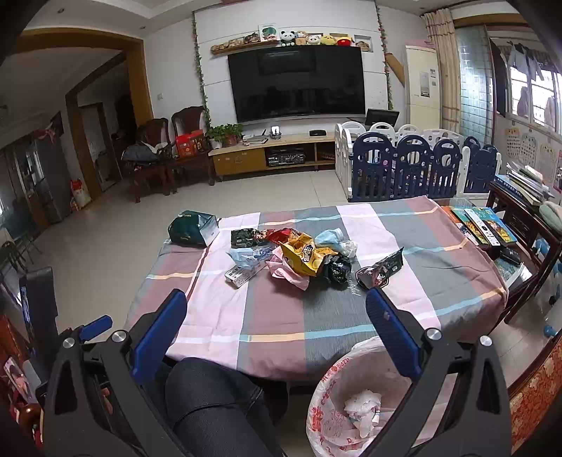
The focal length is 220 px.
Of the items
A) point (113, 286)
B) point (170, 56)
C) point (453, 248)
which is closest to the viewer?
point (453, 248)

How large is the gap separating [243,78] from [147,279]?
2.62 meters

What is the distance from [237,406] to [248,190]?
2.16 m

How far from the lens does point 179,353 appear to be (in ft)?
1.11

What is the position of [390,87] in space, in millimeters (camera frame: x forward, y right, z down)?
(2205, 1535, -1931)

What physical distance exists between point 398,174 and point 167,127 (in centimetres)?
294.1

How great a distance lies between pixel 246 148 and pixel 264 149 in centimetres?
21.7

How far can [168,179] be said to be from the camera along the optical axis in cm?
259.3

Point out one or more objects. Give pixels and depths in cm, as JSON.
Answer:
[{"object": "dark wrapper", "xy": [379, 269], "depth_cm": 44.3}, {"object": "plastic liner", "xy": [329, 404], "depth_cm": 28.2}, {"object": "yellow snack bag", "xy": [304, 258], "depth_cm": 43.9}, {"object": "black bag", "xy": [337, 271], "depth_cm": 45.7}, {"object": "table", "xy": [281, 316], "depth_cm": 41.7}]

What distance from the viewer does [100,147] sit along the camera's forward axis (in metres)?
3.36

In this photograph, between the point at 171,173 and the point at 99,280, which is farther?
the point at 171,173

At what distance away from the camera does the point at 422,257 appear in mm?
489

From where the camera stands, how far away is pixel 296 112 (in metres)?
2.46

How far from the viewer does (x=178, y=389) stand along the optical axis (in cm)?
22.6

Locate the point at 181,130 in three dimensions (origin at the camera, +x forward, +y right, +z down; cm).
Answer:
(260.1, -135.5, -136.5)

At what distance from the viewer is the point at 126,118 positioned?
341.5 centimetres

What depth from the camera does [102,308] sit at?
109.2cm

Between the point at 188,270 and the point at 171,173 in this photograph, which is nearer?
the point at 188,270
